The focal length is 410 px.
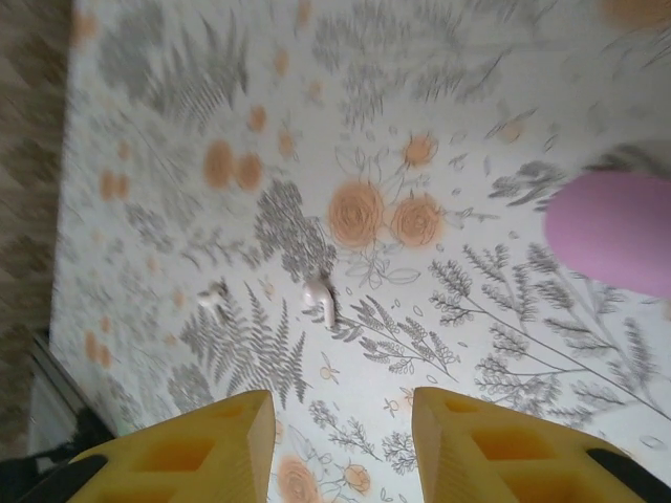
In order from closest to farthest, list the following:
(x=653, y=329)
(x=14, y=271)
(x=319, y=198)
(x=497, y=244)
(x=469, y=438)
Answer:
(x=469, y=438) < (x=653, y=329) < (x=497, y=244) < (x=319, y=198) < (x=14, y=271)

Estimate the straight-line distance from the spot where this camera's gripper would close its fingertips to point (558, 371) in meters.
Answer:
0.132

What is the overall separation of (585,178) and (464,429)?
0.123 m

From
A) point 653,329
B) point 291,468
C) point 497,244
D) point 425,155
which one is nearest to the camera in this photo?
point 653,329

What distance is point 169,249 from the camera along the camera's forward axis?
0.385m

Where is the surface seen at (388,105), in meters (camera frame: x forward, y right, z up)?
(0.234, 0.029, 0.083)

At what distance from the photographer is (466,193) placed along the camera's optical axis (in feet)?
0.676

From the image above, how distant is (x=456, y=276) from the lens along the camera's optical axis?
0.689 feet

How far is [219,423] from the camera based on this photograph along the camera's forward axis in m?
0.074

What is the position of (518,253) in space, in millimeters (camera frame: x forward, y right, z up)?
(191, 84, -1)

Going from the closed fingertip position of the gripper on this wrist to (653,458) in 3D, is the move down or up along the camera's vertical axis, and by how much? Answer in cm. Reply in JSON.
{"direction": "down", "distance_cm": 4.6}

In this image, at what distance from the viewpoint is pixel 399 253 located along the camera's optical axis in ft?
0.755

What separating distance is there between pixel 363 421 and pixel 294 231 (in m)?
0.131

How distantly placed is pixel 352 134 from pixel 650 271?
16.7cm

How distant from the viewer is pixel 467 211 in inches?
8.10

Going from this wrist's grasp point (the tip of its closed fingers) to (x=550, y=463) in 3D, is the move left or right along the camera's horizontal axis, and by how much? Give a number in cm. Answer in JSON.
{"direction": "right", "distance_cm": 3.0}

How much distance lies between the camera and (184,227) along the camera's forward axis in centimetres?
36.9

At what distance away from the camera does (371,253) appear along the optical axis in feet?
0.796

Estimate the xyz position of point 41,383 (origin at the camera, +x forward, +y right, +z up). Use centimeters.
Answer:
(63.1, -46.4, -20.6)

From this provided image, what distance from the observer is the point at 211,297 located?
32.6 centimetres

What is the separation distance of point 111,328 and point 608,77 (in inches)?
19.96

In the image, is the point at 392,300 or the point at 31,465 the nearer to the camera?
the point at 392,300

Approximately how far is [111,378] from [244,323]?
263 millimetres

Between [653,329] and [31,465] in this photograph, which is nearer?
[653,329]

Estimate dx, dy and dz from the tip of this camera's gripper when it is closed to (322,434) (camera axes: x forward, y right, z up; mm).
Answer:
(176, -12, -85)

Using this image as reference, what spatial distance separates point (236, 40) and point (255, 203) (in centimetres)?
13.2

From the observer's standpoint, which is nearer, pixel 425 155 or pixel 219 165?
pixel 425 155
